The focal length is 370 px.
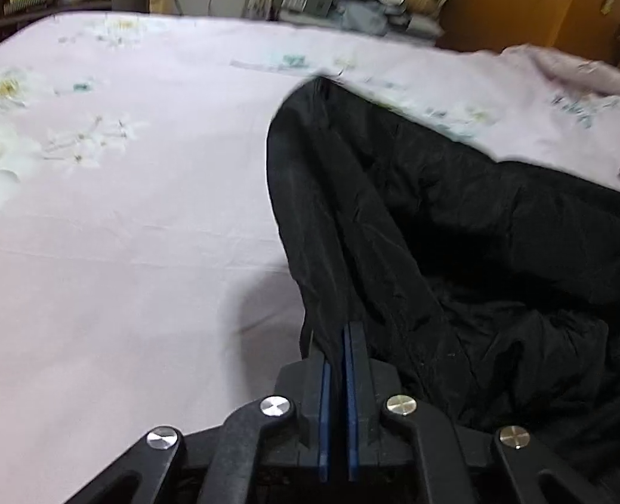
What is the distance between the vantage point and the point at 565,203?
7.55 inches

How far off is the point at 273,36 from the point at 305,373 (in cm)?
75.1

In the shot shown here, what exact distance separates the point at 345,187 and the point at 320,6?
4.488ft

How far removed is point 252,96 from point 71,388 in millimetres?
402

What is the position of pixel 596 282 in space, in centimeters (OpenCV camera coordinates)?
(18.0, 2.2, 18.0)

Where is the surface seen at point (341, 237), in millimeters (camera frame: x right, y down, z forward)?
(12, -6, 148)

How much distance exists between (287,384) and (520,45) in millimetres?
1446

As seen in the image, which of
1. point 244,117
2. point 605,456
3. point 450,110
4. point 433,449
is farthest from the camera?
point 450,110

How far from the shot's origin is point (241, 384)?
21.9 centimetres

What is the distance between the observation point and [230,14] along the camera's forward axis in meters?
1.395

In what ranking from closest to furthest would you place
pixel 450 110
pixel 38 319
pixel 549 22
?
pixel 38 319 → pixel 450 110 → pixel 549 22

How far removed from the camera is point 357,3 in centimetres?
115.1

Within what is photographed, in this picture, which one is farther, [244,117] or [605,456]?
[244,117]

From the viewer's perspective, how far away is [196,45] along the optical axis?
55.9cm

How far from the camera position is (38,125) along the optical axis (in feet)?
1.054

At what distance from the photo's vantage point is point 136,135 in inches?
13.70

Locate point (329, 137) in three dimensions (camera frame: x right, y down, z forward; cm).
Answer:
(0.9, -5.6, 17.2)

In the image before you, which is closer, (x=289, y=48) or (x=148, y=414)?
(x=148, y=414)

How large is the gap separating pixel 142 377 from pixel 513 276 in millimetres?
250

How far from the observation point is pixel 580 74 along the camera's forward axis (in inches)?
29.32

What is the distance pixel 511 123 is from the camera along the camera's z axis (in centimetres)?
61.3

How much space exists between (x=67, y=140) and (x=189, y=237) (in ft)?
0.657
